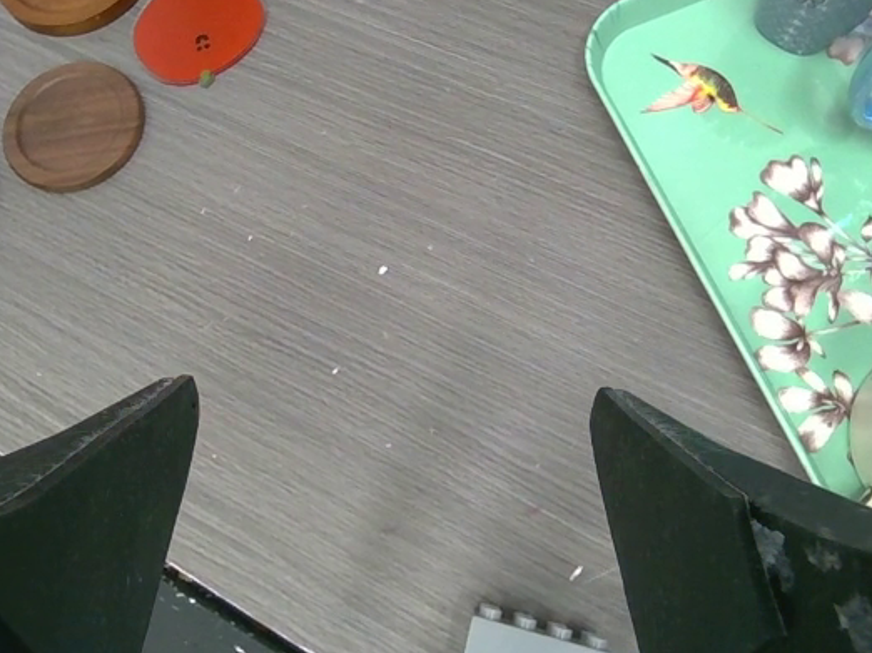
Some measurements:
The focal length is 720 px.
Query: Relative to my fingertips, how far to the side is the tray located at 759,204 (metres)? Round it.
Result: 0.20 m to the right
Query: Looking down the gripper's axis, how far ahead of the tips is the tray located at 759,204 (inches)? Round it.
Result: 8 in
